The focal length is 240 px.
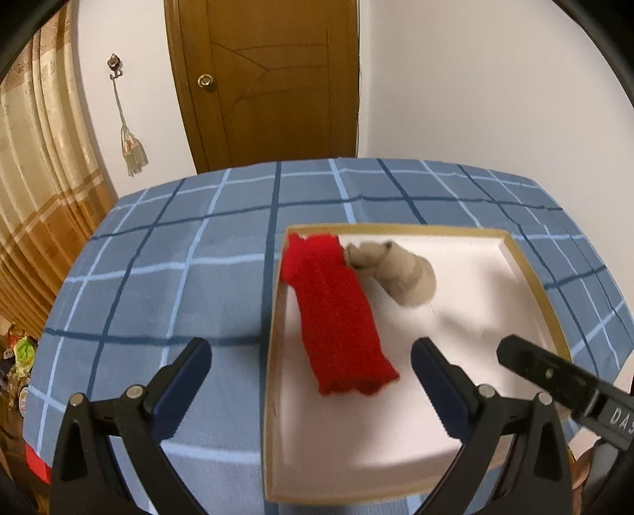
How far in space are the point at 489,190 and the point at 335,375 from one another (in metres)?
0.500

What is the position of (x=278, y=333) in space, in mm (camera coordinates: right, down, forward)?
(-27, 52, 198)

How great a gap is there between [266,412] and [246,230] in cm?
23.3

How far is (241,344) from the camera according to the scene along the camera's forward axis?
8.15 inches

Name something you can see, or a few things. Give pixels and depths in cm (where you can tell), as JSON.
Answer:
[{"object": "blue checked cloth", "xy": [178, 258], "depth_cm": 28.5}, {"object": "brown door", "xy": [262, 79], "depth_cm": 82.7}, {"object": "striped curtain", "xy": [44, 178]}]

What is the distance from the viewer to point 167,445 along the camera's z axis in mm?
139

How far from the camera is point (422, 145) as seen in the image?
0.908 m

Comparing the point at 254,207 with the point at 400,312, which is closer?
the point at 400,312

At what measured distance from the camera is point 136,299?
0.242 meters

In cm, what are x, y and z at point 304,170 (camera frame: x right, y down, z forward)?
(-1.3, -18.9, 43.0)

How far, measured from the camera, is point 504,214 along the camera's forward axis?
1.103 ft

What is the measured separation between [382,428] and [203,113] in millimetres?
1189

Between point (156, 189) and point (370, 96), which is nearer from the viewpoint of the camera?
point (156, 189)

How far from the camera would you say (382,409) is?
16.5 cm

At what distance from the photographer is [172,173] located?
96.1 centimetres

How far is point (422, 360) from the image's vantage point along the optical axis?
93mm

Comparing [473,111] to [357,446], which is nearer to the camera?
[357,446]

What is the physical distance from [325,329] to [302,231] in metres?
0.138
